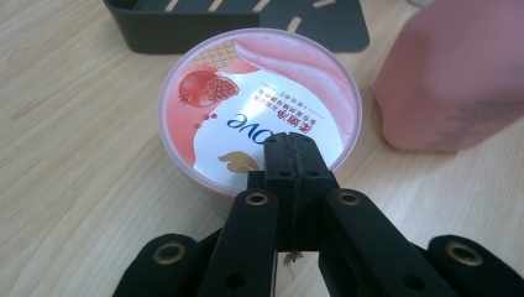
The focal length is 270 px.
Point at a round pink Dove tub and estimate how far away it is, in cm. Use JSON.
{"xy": [246, 92], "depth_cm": 12.3}
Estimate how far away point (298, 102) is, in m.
0.121
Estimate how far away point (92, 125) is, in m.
0.203
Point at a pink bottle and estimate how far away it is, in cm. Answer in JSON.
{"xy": [457, 74], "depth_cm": 13.1}
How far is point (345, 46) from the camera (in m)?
0.237
